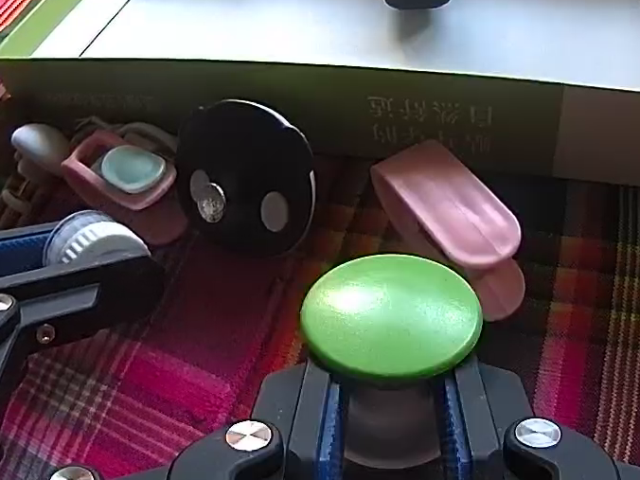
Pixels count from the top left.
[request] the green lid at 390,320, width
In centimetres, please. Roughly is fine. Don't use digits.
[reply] Three centimetres
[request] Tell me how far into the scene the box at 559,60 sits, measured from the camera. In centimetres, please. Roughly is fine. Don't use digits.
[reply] Nineteen centimetres
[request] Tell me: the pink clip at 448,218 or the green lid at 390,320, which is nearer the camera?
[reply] The green lid
